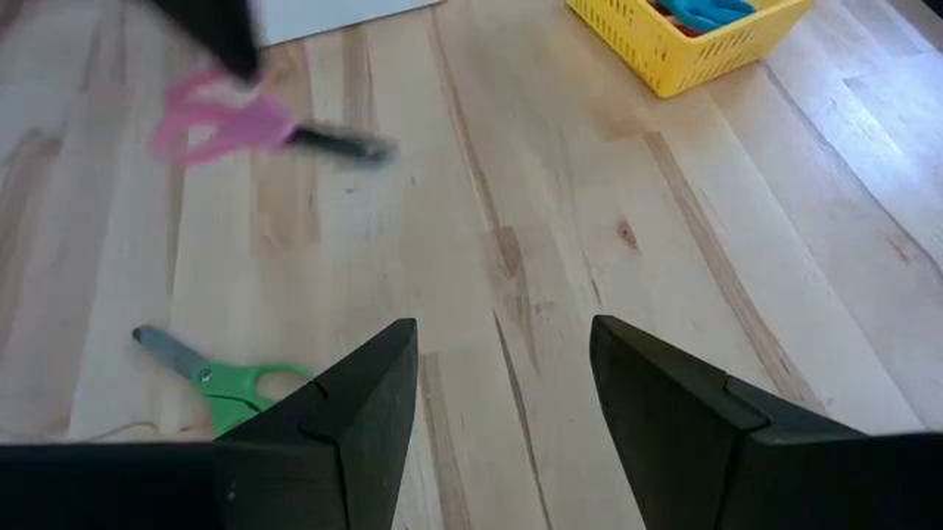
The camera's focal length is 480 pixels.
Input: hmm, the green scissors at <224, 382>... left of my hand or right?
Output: Left
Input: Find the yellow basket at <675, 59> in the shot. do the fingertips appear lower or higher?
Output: Lower
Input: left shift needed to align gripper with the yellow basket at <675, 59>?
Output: No
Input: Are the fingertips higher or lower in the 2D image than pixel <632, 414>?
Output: Higher
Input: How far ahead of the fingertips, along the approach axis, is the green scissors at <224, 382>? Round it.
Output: 11 cm
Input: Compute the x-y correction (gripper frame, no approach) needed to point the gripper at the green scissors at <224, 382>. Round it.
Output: Left 13 cm / down 8 cm
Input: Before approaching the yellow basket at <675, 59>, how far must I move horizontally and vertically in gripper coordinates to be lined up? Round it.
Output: Right 11 cm / up 7 cm
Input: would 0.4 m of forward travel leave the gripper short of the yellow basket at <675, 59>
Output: No
